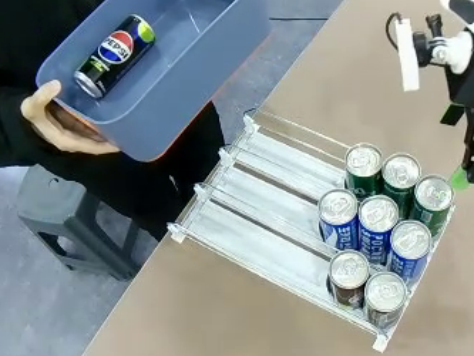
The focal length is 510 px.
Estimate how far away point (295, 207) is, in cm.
80.9
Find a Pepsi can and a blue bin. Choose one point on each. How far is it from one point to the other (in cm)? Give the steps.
Pepsi can: pixel (338, 208), depth ≈ 65.1 cm
Blue bin: pixel (188, 20), depth ≈ 69.1 cm
Gap across the image ≈ 34.4 cm
Depth gap = 69.1 - 65.1 = 4.0 cm
Distance = √(gap across the image² + depth gap²) = √(34.4² + 4.0²) = 34.6 cm
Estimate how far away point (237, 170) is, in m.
0.85
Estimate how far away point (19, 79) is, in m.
0.65
